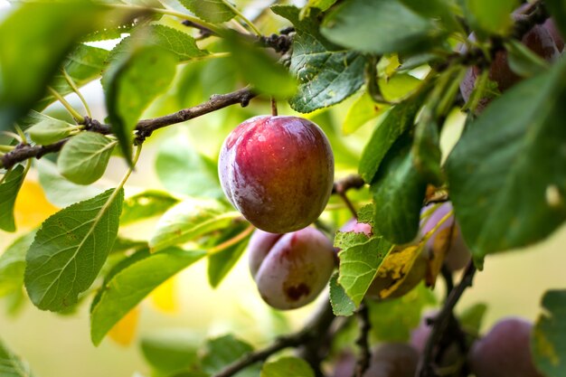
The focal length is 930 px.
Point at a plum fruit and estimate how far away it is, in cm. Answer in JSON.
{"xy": [277, 172], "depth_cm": 34.1}
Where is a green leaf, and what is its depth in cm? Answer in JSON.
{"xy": [71, 250], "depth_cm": 35.8}
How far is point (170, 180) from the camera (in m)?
0.491
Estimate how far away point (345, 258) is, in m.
0.351
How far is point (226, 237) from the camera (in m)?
0.457
